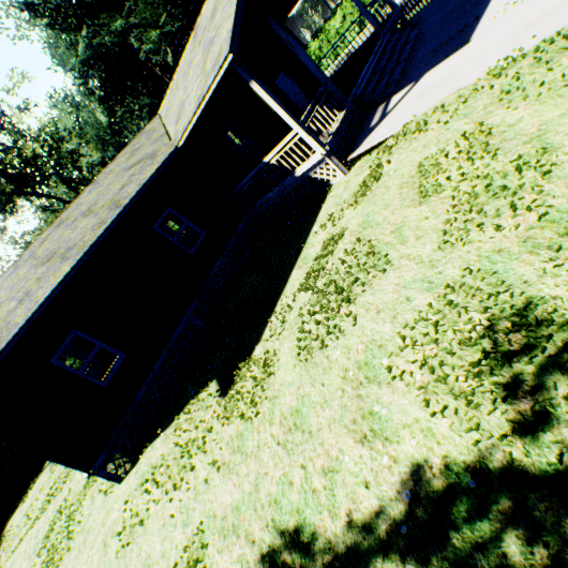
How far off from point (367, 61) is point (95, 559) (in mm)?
17712

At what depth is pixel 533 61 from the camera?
18.6 feet

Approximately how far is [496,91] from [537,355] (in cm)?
539

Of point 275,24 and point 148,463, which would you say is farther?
point 275,24

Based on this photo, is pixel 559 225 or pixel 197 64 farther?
pixel 197 64

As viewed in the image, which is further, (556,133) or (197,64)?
(197,64)

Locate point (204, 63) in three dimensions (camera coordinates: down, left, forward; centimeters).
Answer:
(-670, 239, 1060)

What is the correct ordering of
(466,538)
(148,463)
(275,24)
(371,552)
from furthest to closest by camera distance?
1. (275,24)
2. (148,463)
3. (371,552)
4. (466,538)

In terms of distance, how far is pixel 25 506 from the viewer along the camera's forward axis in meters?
19.9

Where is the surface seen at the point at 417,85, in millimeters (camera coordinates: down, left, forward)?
(-5824, -3937, 9812)

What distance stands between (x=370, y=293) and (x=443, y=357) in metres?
1.91

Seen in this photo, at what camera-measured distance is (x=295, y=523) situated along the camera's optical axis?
4.16 metres

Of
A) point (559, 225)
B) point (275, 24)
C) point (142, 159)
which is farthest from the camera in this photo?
point (142, 159)

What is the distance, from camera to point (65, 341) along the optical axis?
10.0 meters

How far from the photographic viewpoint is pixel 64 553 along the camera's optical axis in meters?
10.4

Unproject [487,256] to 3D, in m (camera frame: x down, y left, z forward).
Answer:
(-0.34, -2.54, 4.13)

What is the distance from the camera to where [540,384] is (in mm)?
2942

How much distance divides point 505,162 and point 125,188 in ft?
36.3

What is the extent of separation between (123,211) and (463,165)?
912cm

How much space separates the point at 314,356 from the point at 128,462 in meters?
7.85

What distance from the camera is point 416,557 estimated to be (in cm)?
298

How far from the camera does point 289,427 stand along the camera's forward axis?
5.22 metres

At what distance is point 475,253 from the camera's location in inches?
169
